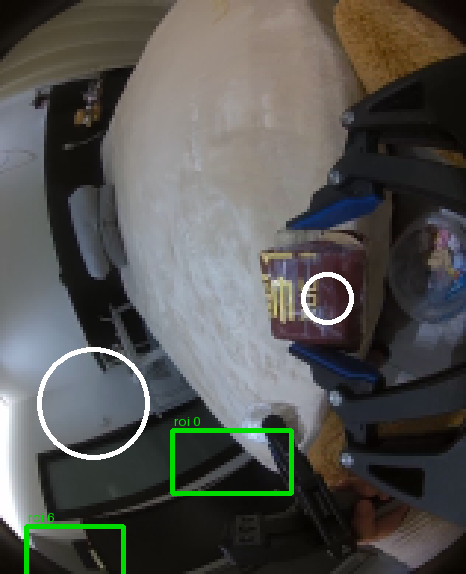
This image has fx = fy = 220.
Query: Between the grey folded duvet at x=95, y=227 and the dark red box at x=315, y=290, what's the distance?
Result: Around 160 cm
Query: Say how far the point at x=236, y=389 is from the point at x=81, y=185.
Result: Around 199 cm
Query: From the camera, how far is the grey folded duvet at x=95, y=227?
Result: Around 125 cm
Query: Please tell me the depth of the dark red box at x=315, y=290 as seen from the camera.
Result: Around 10 cm
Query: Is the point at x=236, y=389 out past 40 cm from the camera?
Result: Yes
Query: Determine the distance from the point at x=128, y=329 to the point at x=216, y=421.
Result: Around 128 cm
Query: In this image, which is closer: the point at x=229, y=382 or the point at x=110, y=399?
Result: The point at x=229, y=382
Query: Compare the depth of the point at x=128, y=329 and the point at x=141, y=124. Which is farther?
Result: The point at x=128, y=329
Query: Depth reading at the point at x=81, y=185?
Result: Around 139 cm
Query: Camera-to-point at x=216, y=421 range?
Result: Around 149 cm
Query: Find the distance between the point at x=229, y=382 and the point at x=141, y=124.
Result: Around 81 cm
